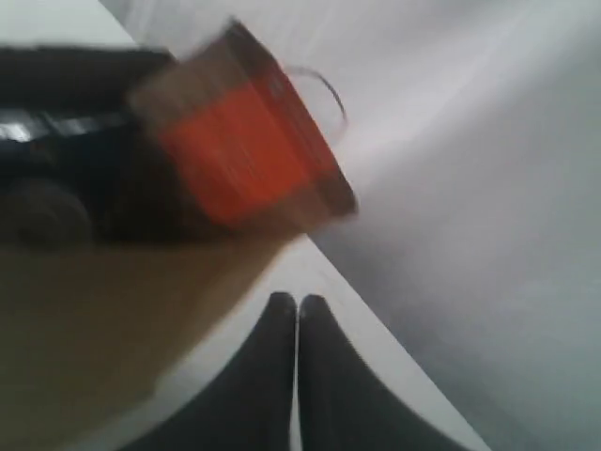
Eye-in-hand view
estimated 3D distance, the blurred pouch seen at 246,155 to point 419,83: 40.9 cm.
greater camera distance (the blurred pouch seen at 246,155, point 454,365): Point 454,365.
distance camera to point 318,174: 23.3 cm.
